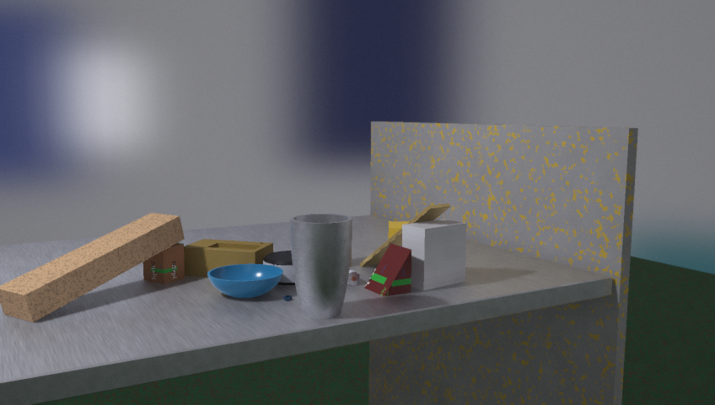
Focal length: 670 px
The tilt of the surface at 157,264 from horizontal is 90 degrees.
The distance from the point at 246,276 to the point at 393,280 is 21 cm.
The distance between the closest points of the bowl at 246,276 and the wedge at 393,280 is 12 cm.
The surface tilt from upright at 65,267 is 76 degrees.
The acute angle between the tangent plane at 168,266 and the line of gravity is 0 degrees.
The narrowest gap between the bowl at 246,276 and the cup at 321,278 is 6 cm.
